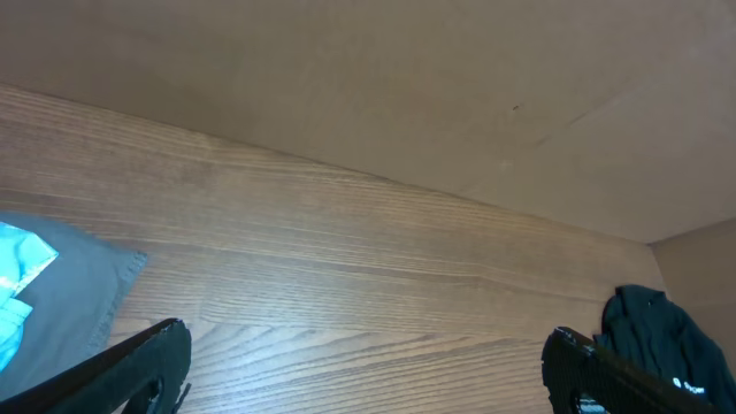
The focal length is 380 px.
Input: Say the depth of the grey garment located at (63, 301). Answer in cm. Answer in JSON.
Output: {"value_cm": 31.7}
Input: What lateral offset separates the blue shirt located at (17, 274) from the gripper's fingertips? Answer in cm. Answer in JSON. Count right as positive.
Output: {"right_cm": -28.8}
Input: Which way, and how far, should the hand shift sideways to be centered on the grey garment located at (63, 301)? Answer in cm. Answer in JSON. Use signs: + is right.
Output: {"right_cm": -26.2}
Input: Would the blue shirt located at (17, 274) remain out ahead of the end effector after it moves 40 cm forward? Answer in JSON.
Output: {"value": false}
